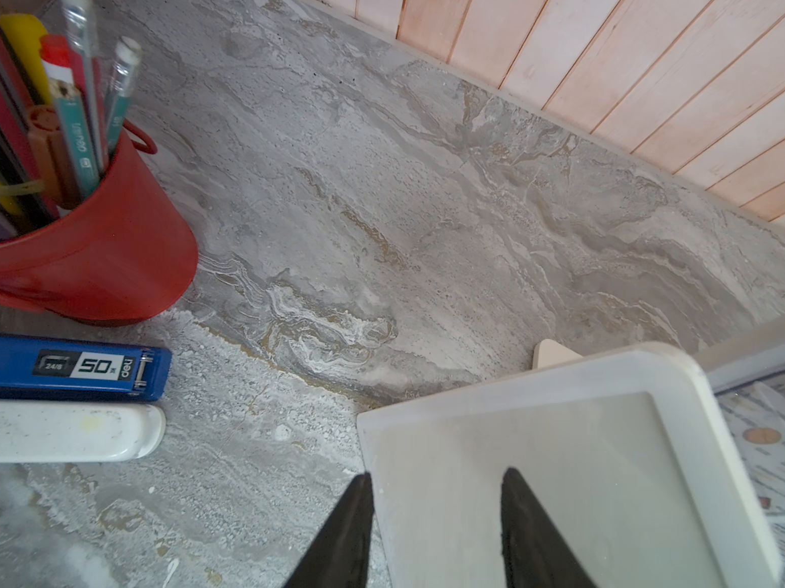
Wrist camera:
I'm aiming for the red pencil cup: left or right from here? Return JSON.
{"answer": "left"}
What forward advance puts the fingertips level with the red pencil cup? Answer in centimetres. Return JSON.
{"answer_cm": 9.3}
